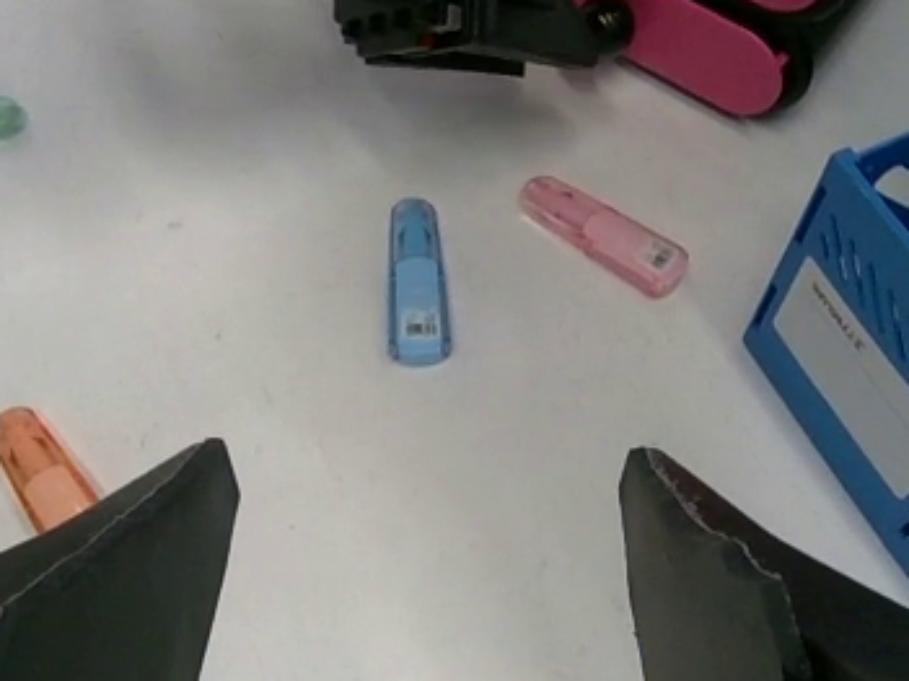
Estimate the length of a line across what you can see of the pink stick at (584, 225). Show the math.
True size ≈ 8.5 cm
Edge pixels: (521, 189), (679, 279)
Size in the image = √((679 - 521)² + (279 - 189)²) = 182 px
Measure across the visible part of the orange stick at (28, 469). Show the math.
True size ≈ 2.5 cm
Edge pixels: (8, 482), (66, 447)
Size in the image = √((66 - 8)² + (482 - 447)²) = 68 px
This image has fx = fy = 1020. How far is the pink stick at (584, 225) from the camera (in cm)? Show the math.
Depth = focal length · true size / size in the image = 1020 · 8.5 / 182 = 47.6 cm
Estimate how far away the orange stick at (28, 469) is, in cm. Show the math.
Depth = focal length · true size / size in the image = 1020 · 2.5 / 68 = 37.5 cm
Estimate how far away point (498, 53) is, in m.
0.422
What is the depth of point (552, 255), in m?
0.471
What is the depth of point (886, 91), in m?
0.524
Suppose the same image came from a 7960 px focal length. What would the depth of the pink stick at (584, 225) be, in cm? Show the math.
Depth = focal length · true size / size in the image = 7960 · 8.5 / 182 = 371.8 cm
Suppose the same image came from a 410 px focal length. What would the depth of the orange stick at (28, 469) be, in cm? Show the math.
Depth = focal length · true size / size in the image = 410 · 2.5 / 68 = 15.1 cm
